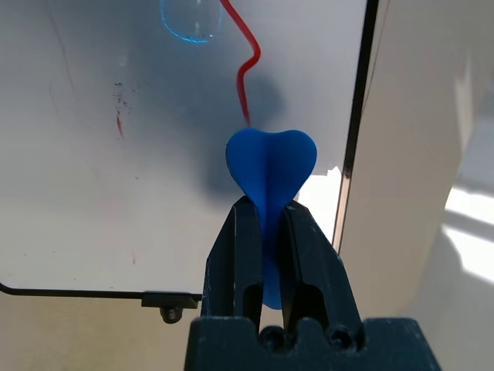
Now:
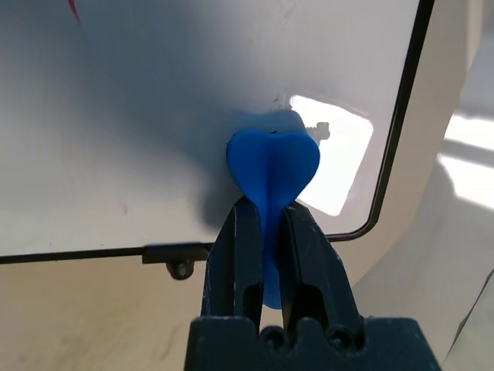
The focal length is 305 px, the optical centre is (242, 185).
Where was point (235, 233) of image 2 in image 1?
on the gripper
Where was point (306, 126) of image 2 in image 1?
hidden
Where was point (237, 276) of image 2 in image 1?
on the gripper
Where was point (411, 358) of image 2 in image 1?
on the gripper
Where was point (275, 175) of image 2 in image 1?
moved
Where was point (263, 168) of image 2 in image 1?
moved
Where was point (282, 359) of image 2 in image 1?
on the gripper
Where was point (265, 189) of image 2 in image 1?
moved
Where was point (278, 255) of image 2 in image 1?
on the gripper
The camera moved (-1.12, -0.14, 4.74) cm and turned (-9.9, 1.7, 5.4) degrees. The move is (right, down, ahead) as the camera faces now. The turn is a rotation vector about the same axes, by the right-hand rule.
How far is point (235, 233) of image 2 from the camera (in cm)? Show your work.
In image 1: it moves with the camera, so can't triangulate
Estimated depth ≈ 9.5 cm
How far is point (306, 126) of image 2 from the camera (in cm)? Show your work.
In image 1: hidden, so can't triangulate
Estimated depth ≈ 12.6 cm
